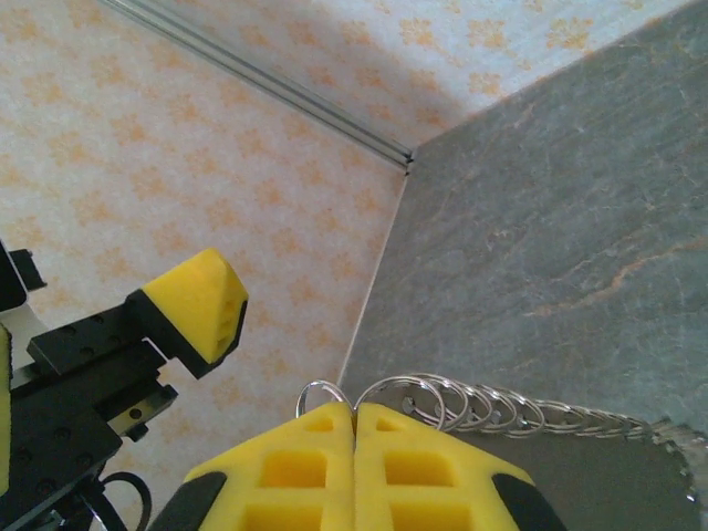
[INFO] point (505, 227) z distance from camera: 518 millimetres
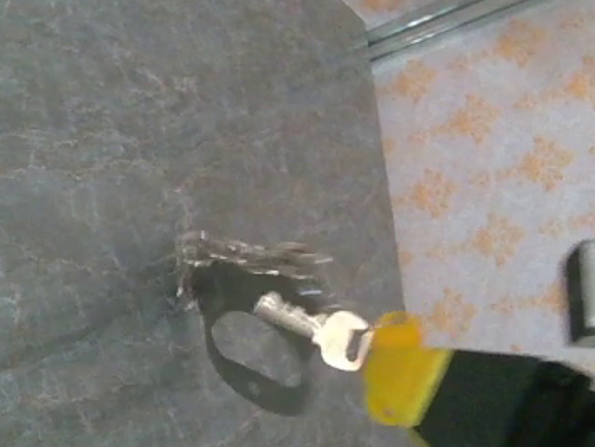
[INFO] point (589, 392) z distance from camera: 247 millimetres
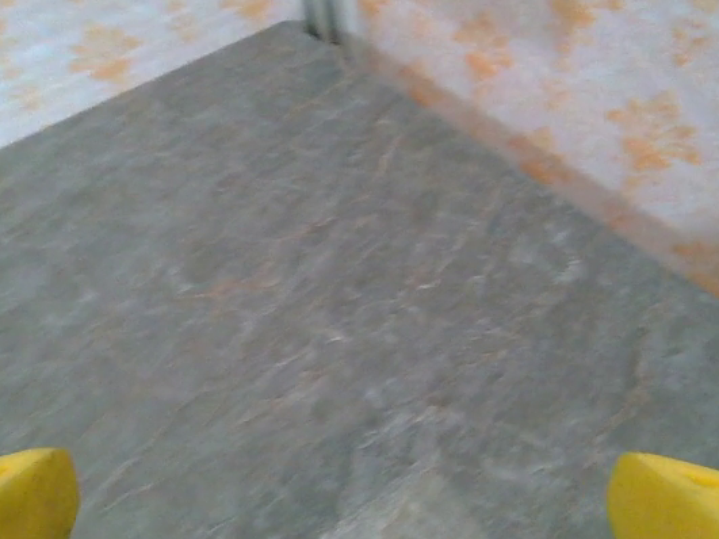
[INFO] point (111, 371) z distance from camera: 285 millimetres
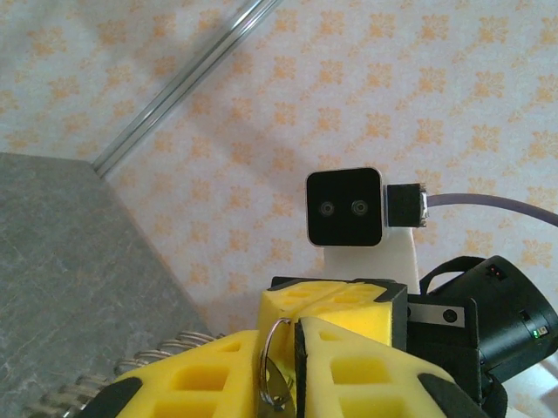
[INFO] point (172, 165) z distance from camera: 775 millimetres
